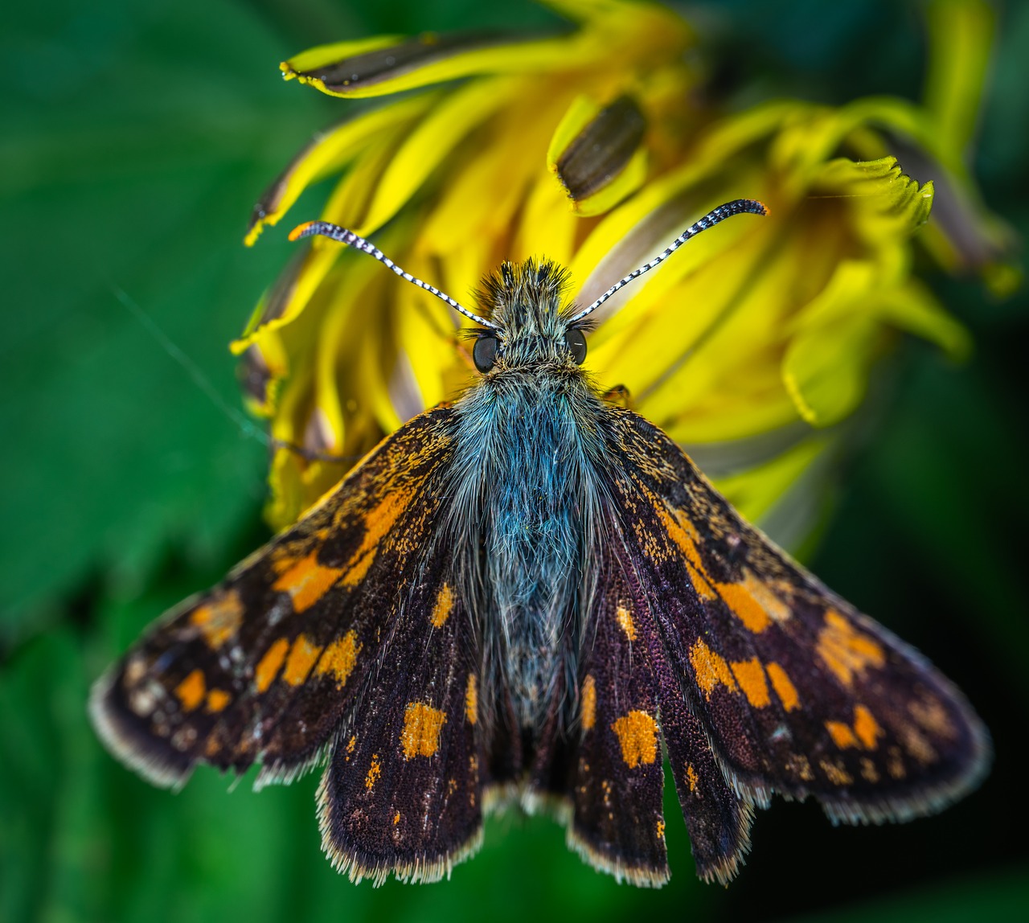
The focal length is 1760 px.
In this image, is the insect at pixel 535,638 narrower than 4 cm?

Yes

